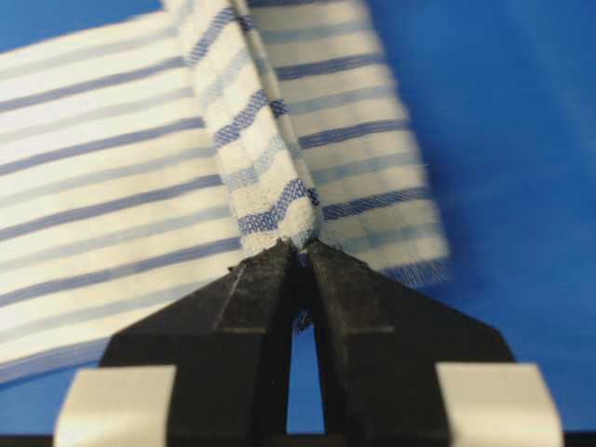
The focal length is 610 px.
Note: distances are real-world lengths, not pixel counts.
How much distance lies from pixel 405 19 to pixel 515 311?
0.122 metres

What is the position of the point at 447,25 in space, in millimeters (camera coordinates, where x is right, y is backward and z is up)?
(61, -240, 82)

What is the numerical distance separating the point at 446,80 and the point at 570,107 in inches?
1.89

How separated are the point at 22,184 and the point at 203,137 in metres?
0.070

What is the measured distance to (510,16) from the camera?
23.9 cm

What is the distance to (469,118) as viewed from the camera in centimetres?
23.3

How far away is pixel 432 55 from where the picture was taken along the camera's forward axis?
0.238m

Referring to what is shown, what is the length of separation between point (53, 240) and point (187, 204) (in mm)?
51

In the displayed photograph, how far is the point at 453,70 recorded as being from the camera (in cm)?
23.7

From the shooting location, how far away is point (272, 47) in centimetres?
23.7

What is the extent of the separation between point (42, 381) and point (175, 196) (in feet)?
0.264

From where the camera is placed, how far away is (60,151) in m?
0.230

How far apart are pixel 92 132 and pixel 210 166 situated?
0.048 meters

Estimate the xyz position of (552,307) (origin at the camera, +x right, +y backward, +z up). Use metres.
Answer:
(0.095, -0.223, -0.028)

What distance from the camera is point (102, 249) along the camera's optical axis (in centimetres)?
22.0

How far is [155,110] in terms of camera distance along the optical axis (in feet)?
0.759

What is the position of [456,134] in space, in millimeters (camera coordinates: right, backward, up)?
(62, -232, 38)

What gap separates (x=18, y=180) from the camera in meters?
0.228
